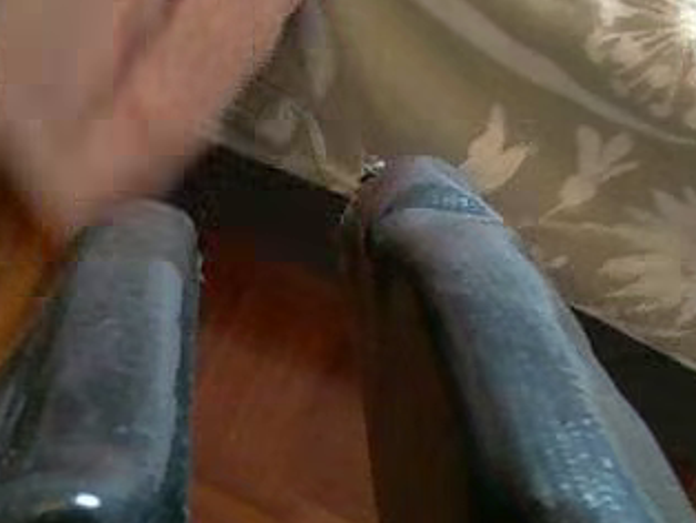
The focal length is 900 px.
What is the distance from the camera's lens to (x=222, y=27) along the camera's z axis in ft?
1.28

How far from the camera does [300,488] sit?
725mm

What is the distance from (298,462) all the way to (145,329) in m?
0.68

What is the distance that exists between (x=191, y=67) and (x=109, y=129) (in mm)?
53

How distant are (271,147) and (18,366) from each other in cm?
42.8

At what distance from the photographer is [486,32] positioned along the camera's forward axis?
397 mm

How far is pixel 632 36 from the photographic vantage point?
394 mm

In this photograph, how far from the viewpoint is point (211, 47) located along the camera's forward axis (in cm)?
39.4

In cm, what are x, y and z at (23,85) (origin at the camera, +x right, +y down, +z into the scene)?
(-15.9, -8.6, 43.0)

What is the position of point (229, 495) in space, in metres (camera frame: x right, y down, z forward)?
(-0.098, 0.193, 0.709)

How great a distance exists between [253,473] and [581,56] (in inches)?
17.66

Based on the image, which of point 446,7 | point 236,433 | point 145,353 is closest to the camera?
point 145,353

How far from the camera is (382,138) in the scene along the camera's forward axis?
45.3 centimetres

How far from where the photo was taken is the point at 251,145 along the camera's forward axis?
49.6cm

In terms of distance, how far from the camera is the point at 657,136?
42.0 cm

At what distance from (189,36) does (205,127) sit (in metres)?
0.04

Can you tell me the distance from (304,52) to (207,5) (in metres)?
0.05

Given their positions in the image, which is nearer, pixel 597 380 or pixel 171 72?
pixel 597 380

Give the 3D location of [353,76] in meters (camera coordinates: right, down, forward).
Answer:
(0.001, -0.084, 0.423)

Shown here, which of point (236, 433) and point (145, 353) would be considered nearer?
point (145, 353)

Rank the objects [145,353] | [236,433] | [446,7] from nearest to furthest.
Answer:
[145,353] → [446,7] → [236,433]

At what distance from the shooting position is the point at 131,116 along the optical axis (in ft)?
1.34

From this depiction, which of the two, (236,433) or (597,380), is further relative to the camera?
(236,433)
